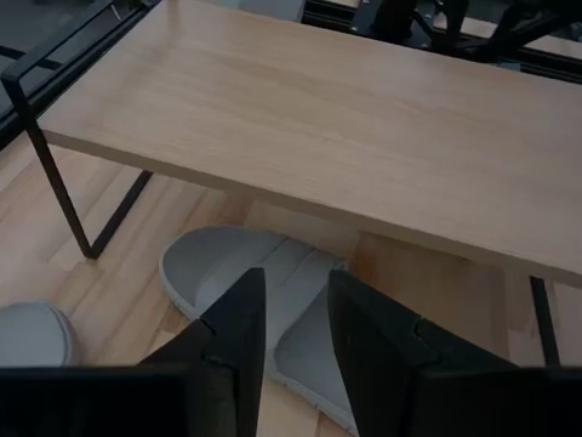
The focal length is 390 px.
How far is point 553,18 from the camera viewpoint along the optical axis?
47.2 cm

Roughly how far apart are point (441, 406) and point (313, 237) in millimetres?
334

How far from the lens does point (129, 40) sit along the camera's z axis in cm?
29.5

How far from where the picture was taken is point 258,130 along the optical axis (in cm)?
25.0

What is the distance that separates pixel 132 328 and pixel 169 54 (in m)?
0.216

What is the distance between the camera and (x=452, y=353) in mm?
63

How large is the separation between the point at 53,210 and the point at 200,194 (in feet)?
0.468

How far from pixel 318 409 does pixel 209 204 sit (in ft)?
0.701

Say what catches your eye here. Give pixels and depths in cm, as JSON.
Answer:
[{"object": "grey slide", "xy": [233, 262], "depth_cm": 29.9}]

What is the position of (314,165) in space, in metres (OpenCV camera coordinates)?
(0.013, -0.031, 0.237)

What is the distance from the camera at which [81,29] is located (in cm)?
24.1

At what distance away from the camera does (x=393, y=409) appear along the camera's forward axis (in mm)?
67

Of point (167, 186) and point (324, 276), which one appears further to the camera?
point (167, 186)

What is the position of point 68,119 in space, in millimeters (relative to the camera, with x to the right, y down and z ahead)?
(-138, -61, 232)

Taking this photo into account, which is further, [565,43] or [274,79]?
[565,43]

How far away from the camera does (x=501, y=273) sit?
0.392 meters

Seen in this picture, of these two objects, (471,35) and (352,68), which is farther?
(471,35)

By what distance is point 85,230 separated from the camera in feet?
1.159
